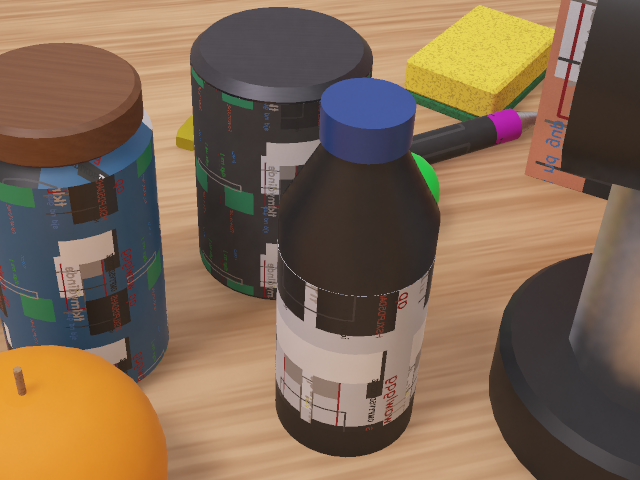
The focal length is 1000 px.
Input: In this picture, how far from the camera is the bottle at column 354, row 274 (mm)? Reply in plain English.
Output: The camera sees the bottle at column 354, row 274 at a depth of 321 mm.
Input: Please identify which of pixel column 503, row 160 and pixel column 61, row 166 is nearest the camera. Reply in plain English.
Output: Pixel column 503, row 160 and pixel column 61, row 166 differ in depth, and the closer of them is pixel column 61, row 166.
Input: how far pixel column 309, row 315 from the jar at column 79, row 207
I need it in mm. Reply in plain English.
Output: In the real scene, pixel column 309, row 315 and the jar at column 79, row 207 are separated by 85 mm, point to point.
Input: Tell me: pixel column 101, row 116 or the sponge at column 480, row 65, which is nearer the camera? Reply in plain English.
Output: For pixel column 101, row 116 versus the sponge at column 480, row 65, closer to the camera is pixel column 101, row 116.
